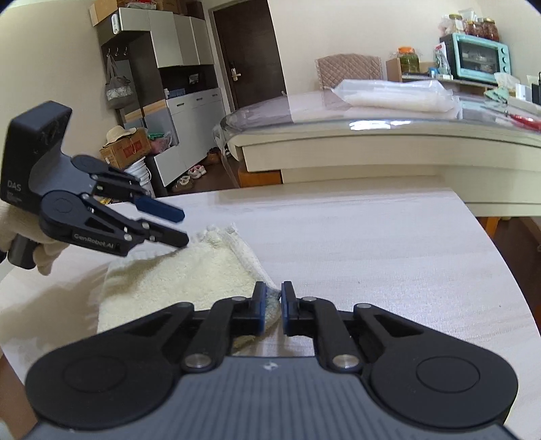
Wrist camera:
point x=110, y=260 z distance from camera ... 28.7 centimeters
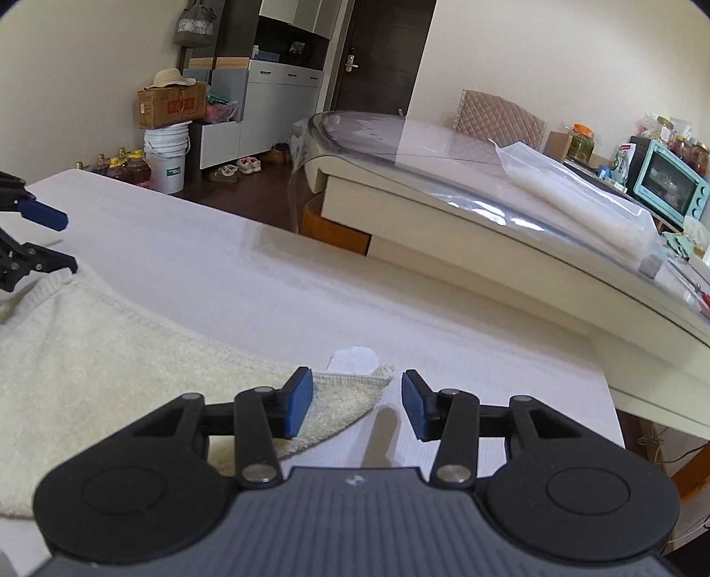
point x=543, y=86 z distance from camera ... 116.1 centimeters
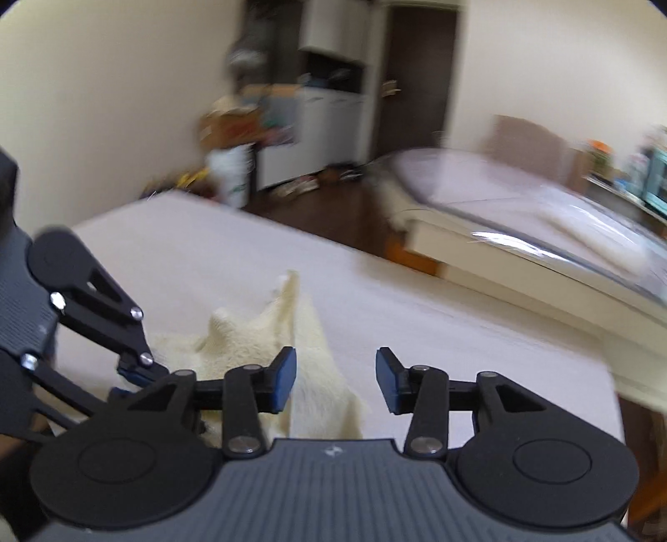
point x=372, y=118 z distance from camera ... 312.3 centimeters
